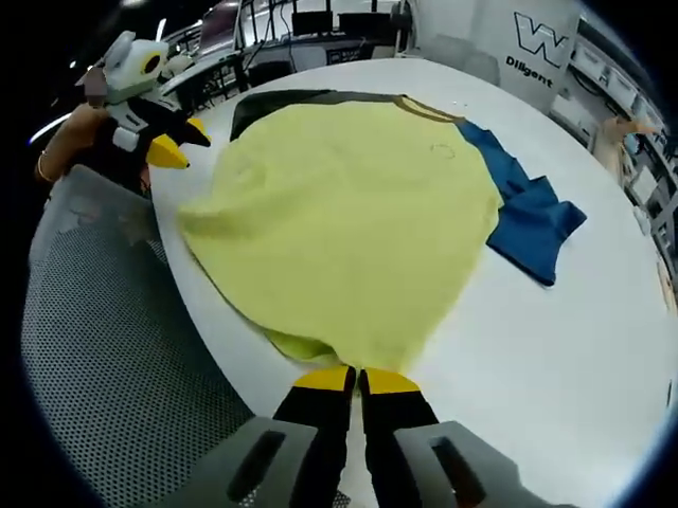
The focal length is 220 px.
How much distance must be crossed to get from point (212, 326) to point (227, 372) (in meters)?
0.039

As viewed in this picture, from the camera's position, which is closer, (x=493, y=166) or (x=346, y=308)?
(x=346, y=308)

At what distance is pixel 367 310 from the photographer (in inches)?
5.96

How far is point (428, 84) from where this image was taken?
16.44 inches

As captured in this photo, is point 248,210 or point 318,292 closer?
point 318,292

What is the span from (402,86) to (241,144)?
0.392 metres

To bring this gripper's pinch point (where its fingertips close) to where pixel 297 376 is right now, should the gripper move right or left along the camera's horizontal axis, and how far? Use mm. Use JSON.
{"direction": "left", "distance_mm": 48}

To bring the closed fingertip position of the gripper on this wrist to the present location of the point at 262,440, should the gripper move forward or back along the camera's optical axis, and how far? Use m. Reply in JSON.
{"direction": "back", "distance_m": 0.081}

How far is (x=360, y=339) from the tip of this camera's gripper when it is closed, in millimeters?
16

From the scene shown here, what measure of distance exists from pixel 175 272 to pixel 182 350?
8.2 cm

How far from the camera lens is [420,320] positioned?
0.148 m

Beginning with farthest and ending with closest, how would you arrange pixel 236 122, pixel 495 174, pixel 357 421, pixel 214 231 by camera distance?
pixel 236 122 > pixel 495 174 > pixel 214 231 > pixel 357 421

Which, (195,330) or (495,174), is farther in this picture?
(495,174)

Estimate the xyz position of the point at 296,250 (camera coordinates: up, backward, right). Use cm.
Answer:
(1.2, -17.5, -4.4)

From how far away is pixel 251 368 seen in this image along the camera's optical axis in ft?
0.439

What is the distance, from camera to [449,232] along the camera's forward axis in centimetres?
18.3

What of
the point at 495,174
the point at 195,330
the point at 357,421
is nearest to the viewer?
the point at 357,421

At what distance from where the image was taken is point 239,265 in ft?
0.556

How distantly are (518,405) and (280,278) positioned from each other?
21.7 centimetres

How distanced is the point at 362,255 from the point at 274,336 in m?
0.089

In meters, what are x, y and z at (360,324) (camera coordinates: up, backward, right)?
(-0.040, -0.146, 0.006)

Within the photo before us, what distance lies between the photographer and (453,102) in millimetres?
357

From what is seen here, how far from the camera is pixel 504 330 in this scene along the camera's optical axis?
143 millimetres

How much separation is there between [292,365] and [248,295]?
63 millimetres

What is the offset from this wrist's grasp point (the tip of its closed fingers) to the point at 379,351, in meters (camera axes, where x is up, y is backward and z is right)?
(-0.001, -0.009, 0.007)

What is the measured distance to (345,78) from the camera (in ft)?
1.346

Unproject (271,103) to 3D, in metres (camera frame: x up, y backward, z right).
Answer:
(0.288, -0.300, -0.141)
